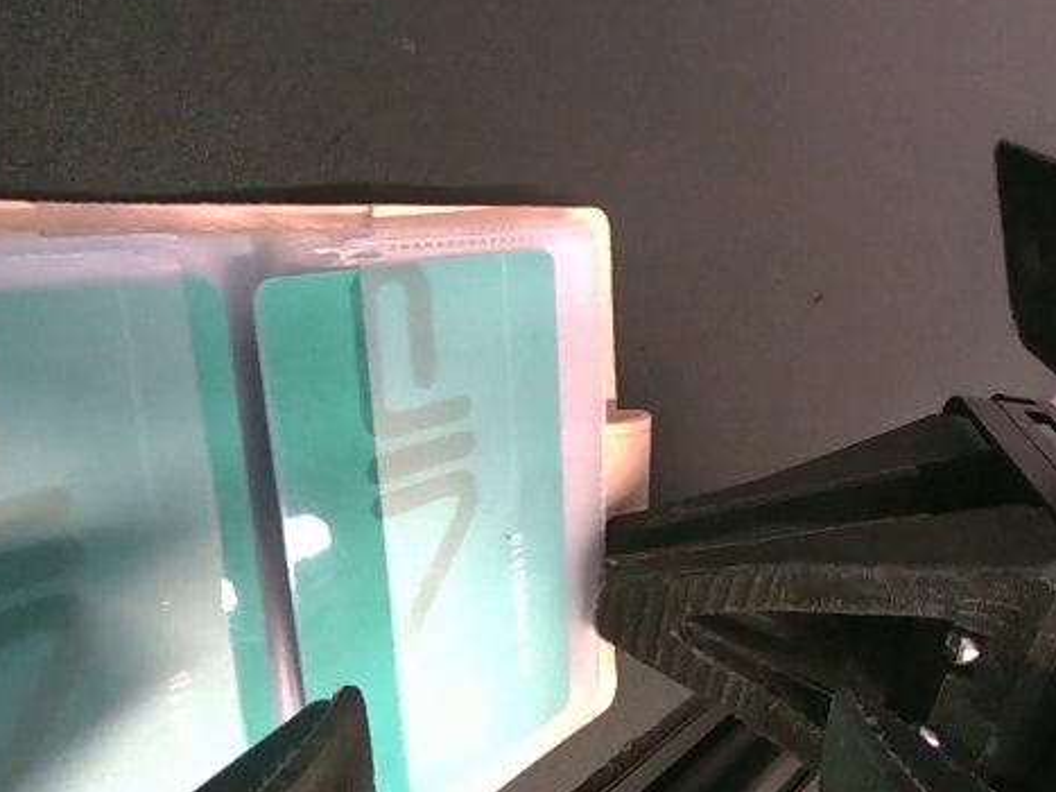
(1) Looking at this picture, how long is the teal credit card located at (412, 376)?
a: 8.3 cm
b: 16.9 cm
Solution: a
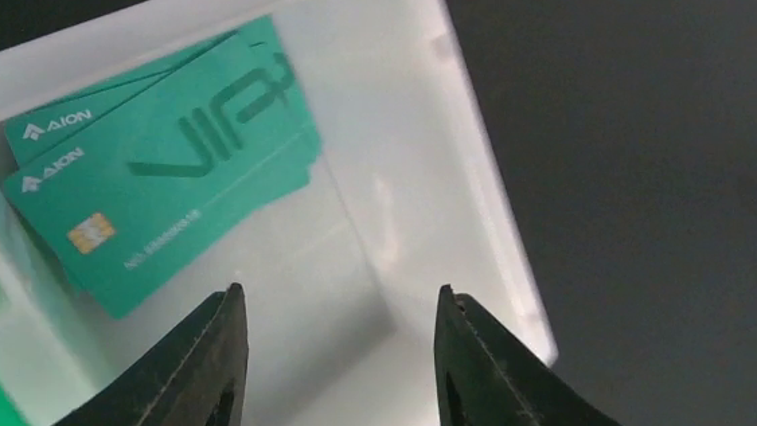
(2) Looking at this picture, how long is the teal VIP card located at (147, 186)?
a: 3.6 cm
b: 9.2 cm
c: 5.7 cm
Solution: b
